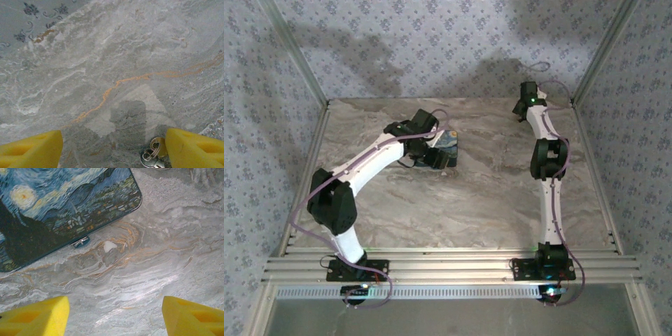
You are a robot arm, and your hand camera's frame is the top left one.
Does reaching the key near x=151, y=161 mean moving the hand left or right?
Pretty sure it's right.

